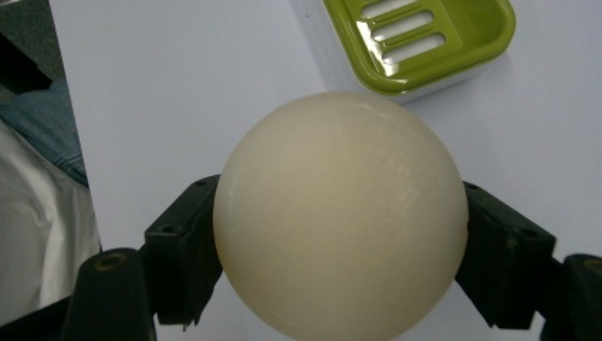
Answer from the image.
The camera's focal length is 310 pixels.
real distance the soap at <341, 213> to the point at <161, 67> (cm) = 19.6
the soap at <341, 213> depth value (cm) = 7.0
the point at <185, 181> z-depth (cm) = 20.0
the point at <234, 110> depth (from camera) (cm) = 20.6
depth reading for the point at <134, 128> (cm) = 20.7
depth to the point at <252, 300> (cm) = 7.8
foreground pick, the point at <261, 215> vs the point at <161, 67> = point at <261, 215>
